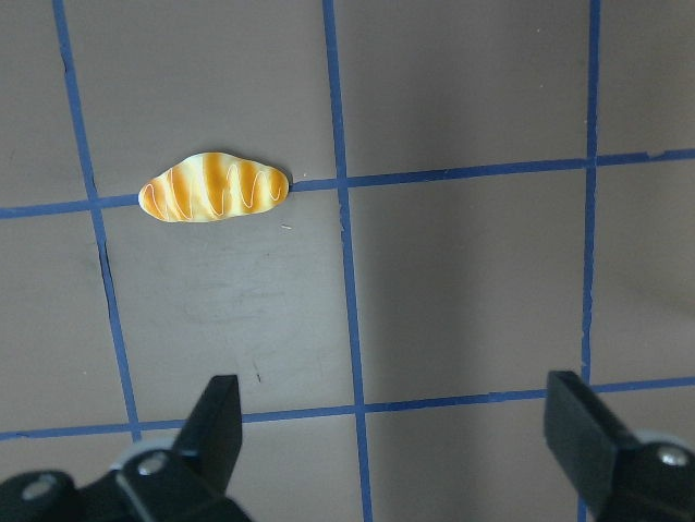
What distance is the spot at pixel <515, 80> from the camera at? Round it. Answer: 47 centimeters.
What distance is the spot at pixel <192, 118> from the camera at? Round it. Answer: 47 centimeters.
What distance is the spot at pixel <263, 292> from the camera at? Round it. Answer: 51 centimeters.
